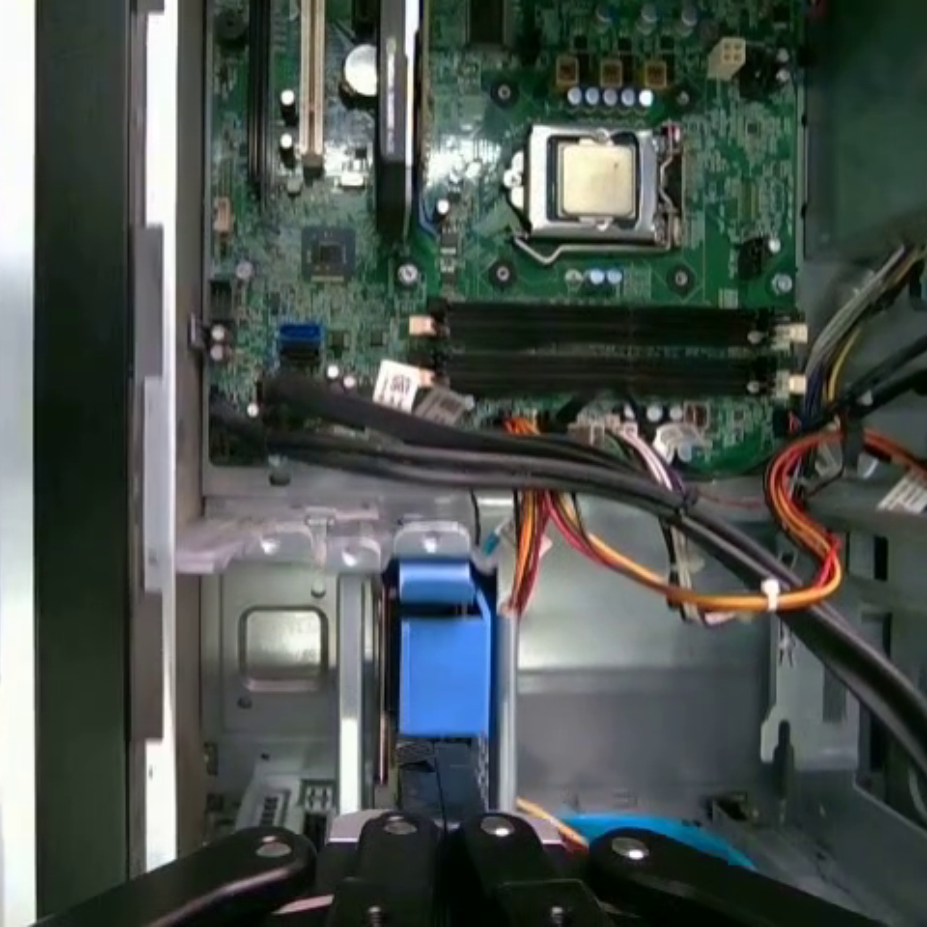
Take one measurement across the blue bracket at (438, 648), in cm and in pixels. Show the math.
Physical size ~ 2.1 cm
Edge pixels: (400, 648), (491, 648)
Size in the image = 491 - 400 = 91 px
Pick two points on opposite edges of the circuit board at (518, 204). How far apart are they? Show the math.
Physical size ~ 24.4 cm
Edge pixels: (211, 204), (796, 204)
Size in the image = 796 - 211 = 585 px
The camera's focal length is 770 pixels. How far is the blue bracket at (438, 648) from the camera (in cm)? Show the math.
Depth = focal length * physical size / size in the image = 770 * 2.1 / 91 = 17.8 cm
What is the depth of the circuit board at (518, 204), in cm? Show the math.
Depth = focal length * physical size / size in the image = 770 * 24.4 / 585 = 32.1 cm
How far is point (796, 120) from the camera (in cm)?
32.0
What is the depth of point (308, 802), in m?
0.30
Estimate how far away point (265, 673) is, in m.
0.33
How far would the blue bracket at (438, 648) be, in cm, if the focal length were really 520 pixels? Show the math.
Depth = focal length * physical size / size in the image = 520 * 2.1 / 91 = 12.0 cm
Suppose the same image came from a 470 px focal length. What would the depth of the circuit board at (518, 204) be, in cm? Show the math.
Depth = focal length * physical size / size in the image = 470 * 24.4 / 585 = 19.6 cm
